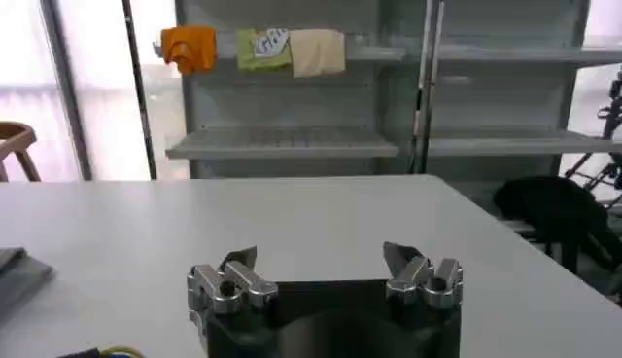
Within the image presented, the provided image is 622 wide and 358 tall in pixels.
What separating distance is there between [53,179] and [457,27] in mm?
2346

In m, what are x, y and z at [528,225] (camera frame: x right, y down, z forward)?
(0.920, 0.172, 1.374)

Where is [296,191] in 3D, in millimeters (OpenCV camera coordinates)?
(-36, 12, 648)

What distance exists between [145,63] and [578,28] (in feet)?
7.071

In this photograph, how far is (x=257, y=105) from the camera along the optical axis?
5.077 feet

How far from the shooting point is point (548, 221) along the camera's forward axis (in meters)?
1.262

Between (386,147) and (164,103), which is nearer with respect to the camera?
(386,147)

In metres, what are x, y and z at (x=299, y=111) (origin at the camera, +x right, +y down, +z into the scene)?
(-0.073, -0.358, 1.570)

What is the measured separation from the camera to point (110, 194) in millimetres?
625

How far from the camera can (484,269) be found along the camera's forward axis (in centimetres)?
39.7

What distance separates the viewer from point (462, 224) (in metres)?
0.517

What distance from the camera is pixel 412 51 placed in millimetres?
1144

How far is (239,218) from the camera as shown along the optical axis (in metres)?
0.529

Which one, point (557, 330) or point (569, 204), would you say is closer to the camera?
point (557, 330)

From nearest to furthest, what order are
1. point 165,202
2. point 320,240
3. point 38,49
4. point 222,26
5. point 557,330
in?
point 557,330
point 320,240
point 165,202
point 222,26
point 38,49

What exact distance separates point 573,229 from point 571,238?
0.042m

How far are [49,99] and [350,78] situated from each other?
1634mm

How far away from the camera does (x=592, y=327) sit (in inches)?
12.12

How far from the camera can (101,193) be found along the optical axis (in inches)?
24.57

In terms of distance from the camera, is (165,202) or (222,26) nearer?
(165,202)

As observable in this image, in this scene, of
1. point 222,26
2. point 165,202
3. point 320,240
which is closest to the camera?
point 320,240

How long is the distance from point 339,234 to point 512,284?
0.743ft

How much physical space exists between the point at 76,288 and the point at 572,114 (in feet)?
6.992
